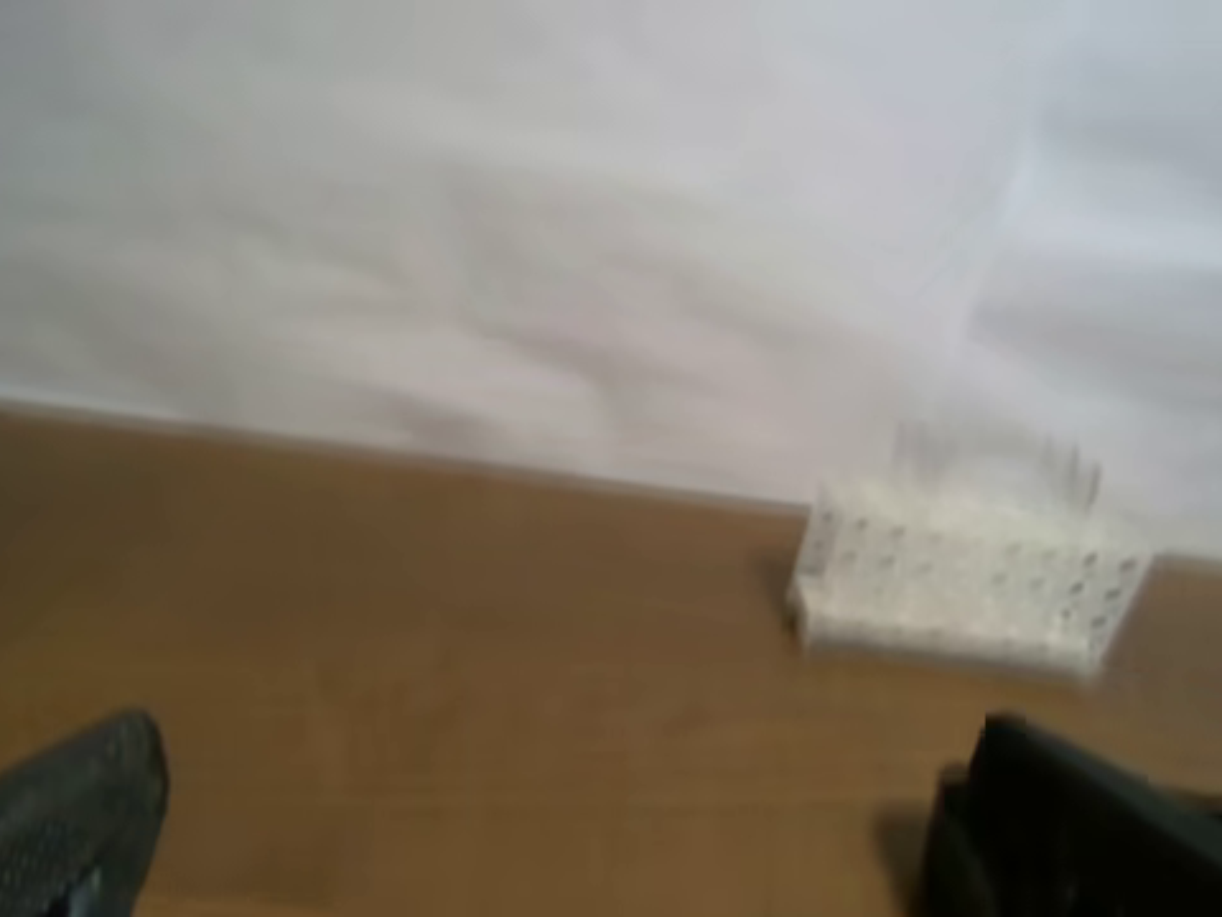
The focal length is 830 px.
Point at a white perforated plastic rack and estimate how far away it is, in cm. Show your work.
Position in the image: (989, 574)
Edge pixels: (809, 533), (1143, 573)
Span in the image = √((1143 - 809)² + (573 - 533)²) = 336 px
True span ≈ 19.1 cm
Distance = focal length × true span / span in the image = 830 × 19.1 / 336 = 47.2 cm
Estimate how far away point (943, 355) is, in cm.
60.0
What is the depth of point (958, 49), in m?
0.52
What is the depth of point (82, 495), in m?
0.53
